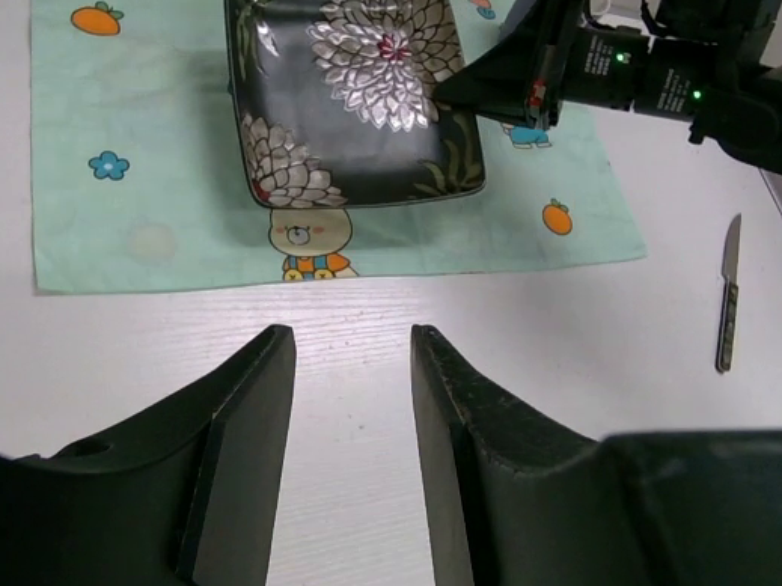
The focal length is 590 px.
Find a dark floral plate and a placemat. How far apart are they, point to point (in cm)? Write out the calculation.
Dark floral plate: at (339, 62), depth ~ 45.2 cm
Placemat: at (145, 208), depth ~ 42.3 cm
Gap in the image plane ~ 18.0 cm
Depth gap = 45.2 - 42.3 = 2.9 cm
Straight-line distance = sqrt(gap in the image plane**2 + depth gap**2) = sqrt(18.0**2 + 2.9**2) = 18.2 cm
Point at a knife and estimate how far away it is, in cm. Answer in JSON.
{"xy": [731, 253], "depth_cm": 67.7}
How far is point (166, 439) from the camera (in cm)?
7.7
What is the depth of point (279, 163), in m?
0.423
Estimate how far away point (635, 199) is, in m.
0.648
